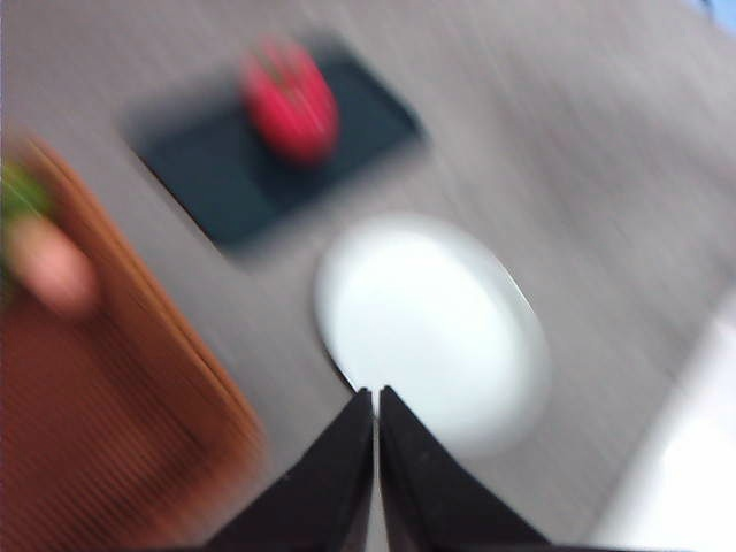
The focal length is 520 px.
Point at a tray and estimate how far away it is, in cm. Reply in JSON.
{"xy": [230, 174], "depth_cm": 50.0}
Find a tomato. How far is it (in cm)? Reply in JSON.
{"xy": [290, 100], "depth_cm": 49.9}
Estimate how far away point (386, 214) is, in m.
0.518
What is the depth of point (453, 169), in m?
0.567
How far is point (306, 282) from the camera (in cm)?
46.1
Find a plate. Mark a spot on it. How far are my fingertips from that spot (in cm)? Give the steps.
Where the fingertips would meet: at (380, 401), depth ≈ 12.3 cm
Plate: at (431, 335), depth ≈ 45.5 cm
Forward = object depth − fingertip depth = 45.5 − 12.3 = 33.2 cm
Right of the fingertips ≈ 4.7 cm
Down from the fingertips ≈ 2.2 cm
Total distance = √(forward² + right² + down²) = √(33.2² + 4.7² + 2.2²) = 33.6 cm
